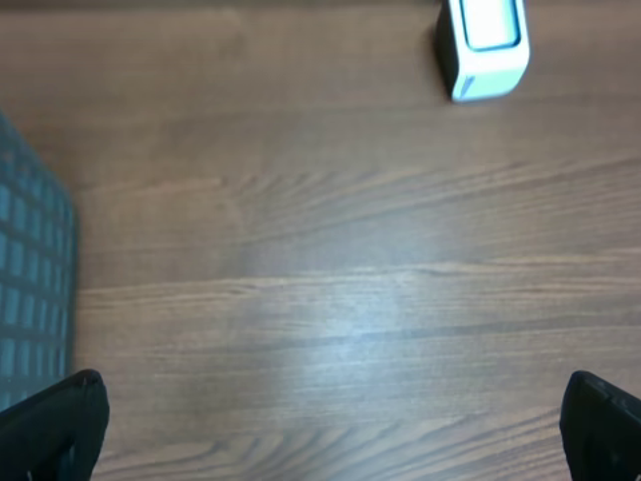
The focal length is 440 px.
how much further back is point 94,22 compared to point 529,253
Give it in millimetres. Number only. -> 75
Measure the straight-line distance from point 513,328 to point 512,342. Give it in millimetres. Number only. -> 16
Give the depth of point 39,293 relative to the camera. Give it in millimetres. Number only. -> 368
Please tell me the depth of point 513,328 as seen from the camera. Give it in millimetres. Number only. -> 473
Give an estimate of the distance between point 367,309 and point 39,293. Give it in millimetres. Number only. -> 309
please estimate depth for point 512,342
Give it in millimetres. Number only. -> 468
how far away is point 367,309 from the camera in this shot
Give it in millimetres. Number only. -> 472
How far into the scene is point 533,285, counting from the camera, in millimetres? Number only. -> 488
